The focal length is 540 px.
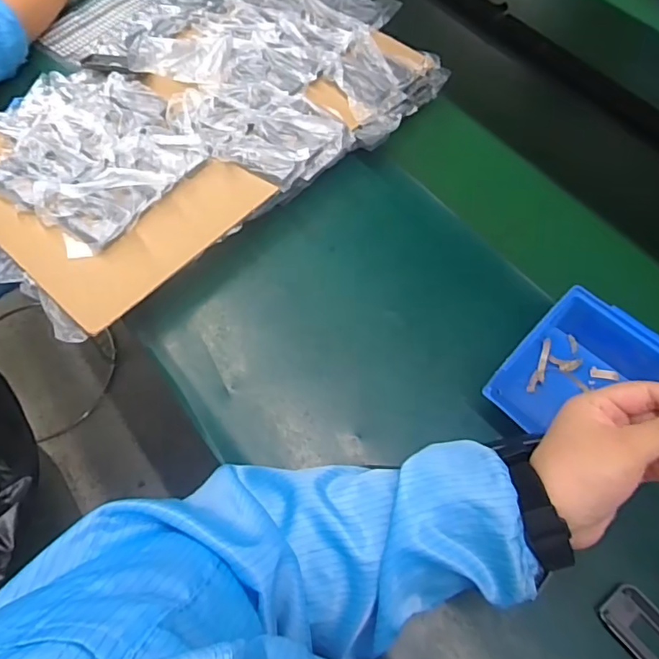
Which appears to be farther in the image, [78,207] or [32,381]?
[32,381]

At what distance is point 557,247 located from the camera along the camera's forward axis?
1.982 ft

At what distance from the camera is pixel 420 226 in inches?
23.61

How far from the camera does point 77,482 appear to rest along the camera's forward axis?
1174 millimetres

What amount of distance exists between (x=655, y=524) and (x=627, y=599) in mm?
66

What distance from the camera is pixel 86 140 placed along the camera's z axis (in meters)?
0.58

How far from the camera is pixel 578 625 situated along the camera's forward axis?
0.41 metres

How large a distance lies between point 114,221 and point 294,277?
0.19m

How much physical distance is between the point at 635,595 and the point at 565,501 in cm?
15.6

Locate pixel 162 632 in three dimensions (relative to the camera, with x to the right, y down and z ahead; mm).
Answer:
(-74, 134, 242)

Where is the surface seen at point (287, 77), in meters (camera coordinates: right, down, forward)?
(-0.049, -0.298, 0.636)

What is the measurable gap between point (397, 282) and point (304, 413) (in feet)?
0.57

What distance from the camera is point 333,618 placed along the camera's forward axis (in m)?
0.38

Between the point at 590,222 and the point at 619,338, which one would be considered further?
the point at 590,222

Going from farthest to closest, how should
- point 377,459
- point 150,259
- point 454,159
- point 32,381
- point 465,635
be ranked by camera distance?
point 32,381, point 454,159, point 150,259, point 377,459, point 465,635

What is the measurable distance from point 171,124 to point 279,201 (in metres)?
0.15

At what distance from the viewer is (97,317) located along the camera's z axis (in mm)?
501

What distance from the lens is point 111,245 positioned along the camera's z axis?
532mm

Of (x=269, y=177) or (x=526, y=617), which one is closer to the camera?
(x=526, y=617)

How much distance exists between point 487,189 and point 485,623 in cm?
46.0

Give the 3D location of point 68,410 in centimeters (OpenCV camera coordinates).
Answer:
(-60.5, 18.7, 126.6)

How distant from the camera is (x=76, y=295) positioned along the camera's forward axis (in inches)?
20.12

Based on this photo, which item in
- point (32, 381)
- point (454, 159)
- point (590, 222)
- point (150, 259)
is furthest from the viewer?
point (32, 381)
